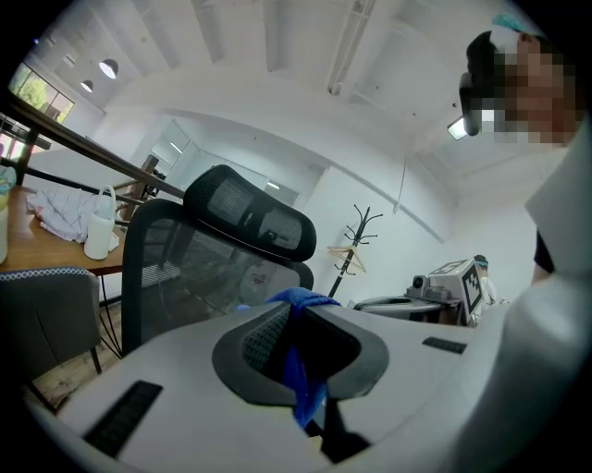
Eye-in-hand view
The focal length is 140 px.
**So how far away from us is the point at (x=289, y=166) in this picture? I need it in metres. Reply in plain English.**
Seen from the camera, the point at (x=289, y=166) lies at a depth of 3.488 metres.

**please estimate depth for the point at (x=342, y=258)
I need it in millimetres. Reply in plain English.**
The distance from the camera to the point at (x=342, y=258) is 1364 millimetres.

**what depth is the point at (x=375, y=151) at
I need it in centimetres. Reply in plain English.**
From the lens, the point at (x=375, y=151) is about 162.6 centimetres away.

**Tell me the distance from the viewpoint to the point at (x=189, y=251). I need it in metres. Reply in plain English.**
The distance between the lens and the point at (x=189, y=251) is 0.271 metres.

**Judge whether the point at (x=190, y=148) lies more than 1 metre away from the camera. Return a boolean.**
true

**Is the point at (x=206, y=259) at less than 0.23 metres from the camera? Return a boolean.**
false

